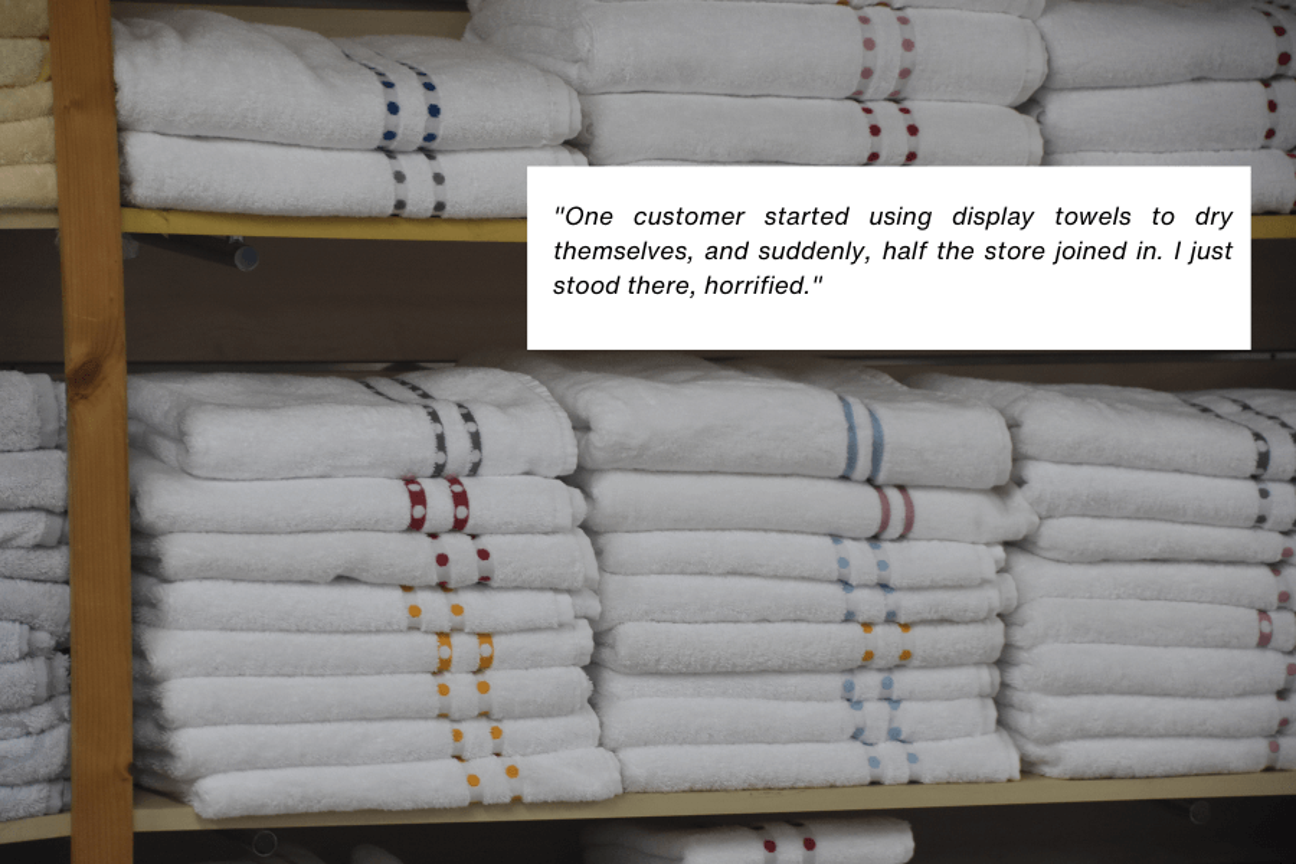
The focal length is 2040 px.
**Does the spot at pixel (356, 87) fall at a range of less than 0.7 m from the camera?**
no

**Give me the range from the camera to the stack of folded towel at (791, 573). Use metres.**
1.57 m

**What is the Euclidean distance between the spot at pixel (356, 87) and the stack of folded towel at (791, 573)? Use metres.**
0.49 m

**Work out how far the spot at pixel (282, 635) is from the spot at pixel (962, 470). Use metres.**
0.54 m

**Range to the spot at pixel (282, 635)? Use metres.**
1.46 m

